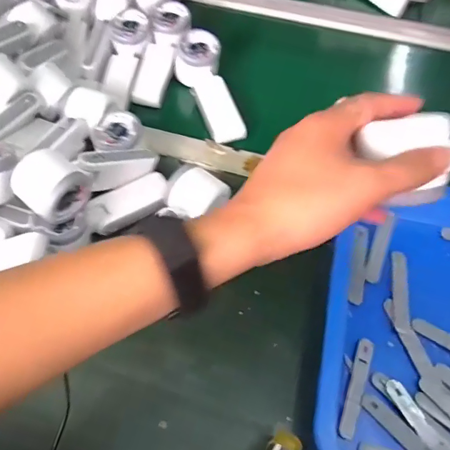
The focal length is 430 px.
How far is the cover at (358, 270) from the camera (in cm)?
45.2
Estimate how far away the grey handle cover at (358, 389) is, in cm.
39.4
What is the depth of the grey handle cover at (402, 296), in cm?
44.2
